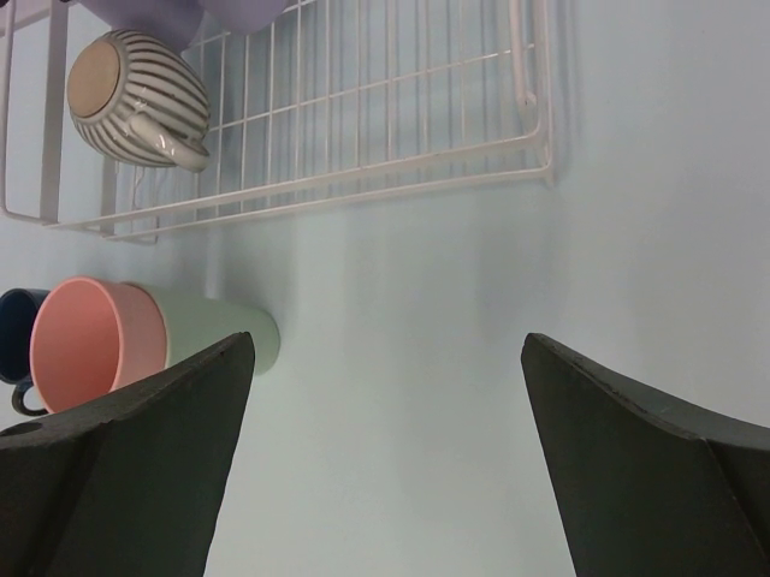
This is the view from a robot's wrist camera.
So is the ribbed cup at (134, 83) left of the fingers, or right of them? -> Left
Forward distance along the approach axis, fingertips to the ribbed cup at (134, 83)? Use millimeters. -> 248 mm
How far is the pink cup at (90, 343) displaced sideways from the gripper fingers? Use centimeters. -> 20.1 cm left
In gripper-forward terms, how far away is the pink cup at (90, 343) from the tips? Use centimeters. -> 9.0 cm
